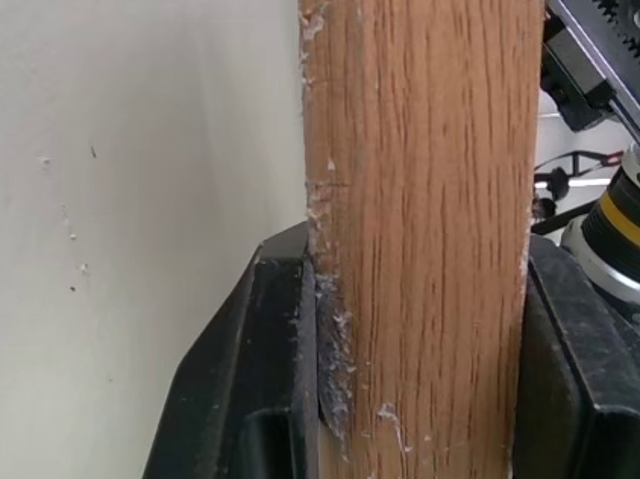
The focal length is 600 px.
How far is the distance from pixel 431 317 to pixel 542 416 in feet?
0.054

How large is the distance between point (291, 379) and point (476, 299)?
0.081ft

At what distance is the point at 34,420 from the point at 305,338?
0.308 ft

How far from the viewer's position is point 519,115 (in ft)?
0.221

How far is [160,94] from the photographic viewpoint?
18.9cm

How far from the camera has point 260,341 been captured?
0.067 meters

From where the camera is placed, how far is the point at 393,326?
73mm

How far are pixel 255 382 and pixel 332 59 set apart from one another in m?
0.037

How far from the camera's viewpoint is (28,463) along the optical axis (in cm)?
13.3

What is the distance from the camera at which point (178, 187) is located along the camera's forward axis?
199 millimetres

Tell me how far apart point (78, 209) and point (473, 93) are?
0.116 m

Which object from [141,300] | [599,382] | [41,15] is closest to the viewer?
[599,382]

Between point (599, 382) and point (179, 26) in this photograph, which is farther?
point (179, 26)

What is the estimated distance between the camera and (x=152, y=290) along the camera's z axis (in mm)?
182

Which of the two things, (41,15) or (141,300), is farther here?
(141,300)

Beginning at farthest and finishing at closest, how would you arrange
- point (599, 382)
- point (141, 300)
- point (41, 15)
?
point (141, 300) → point (41, 15) → point (599, 382)

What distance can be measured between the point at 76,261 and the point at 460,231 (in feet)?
0.367

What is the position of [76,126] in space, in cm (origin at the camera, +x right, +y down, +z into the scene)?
(-6.1, -2.9, 15.2)

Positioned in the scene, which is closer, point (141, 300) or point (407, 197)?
point (407, 197)

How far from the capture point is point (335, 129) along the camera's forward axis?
0.069 meters

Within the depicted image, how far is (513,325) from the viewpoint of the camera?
0.072 metres

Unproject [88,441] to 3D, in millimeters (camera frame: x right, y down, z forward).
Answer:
(-57, 50, 153)

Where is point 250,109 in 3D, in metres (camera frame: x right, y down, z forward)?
(-0.030, -0.057, 0.260)
